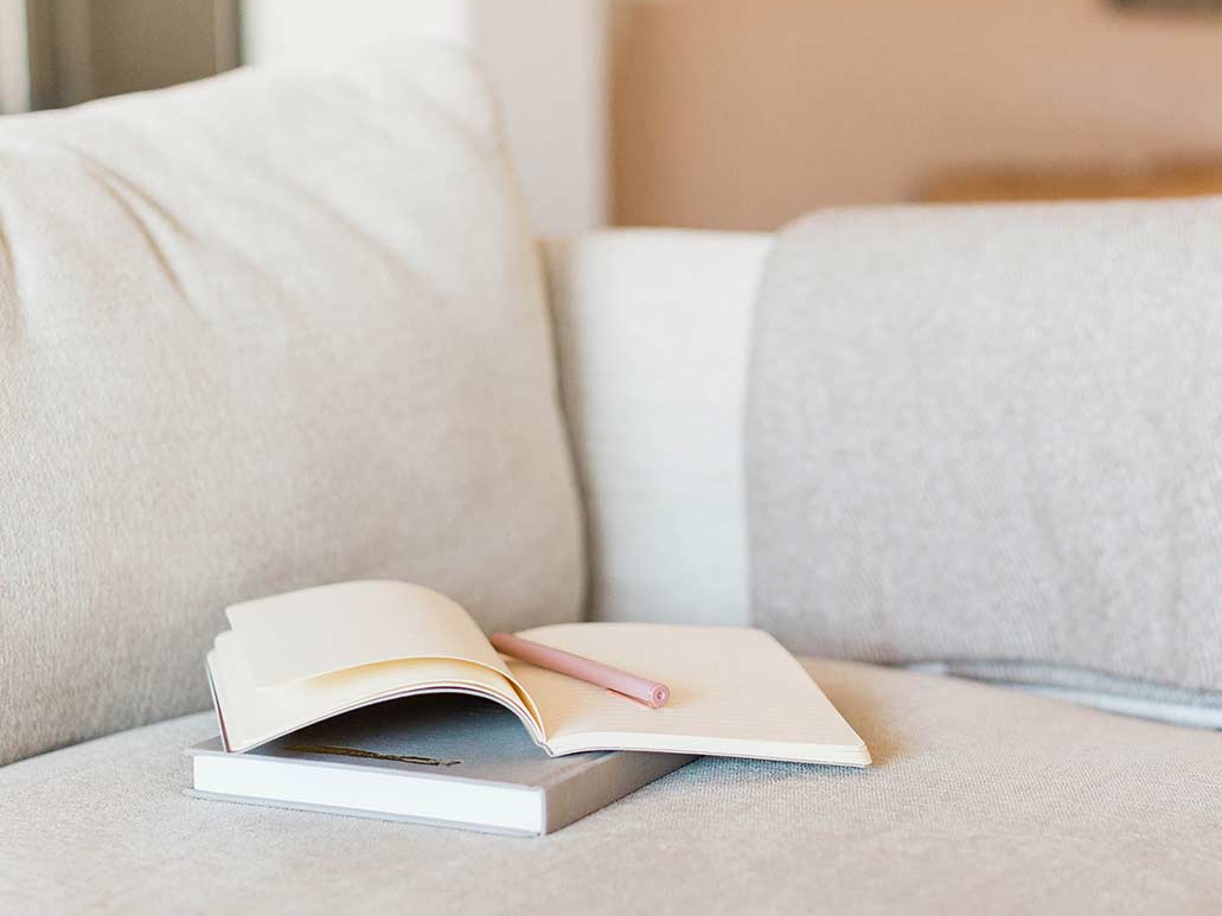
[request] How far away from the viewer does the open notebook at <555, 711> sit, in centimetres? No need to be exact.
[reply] 95
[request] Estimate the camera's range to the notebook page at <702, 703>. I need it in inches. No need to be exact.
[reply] 38
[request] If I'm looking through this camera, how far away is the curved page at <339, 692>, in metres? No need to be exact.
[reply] 0.92
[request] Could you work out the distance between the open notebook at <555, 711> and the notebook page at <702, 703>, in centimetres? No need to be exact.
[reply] 7
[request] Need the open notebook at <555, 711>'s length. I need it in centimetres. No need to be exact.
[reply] 28
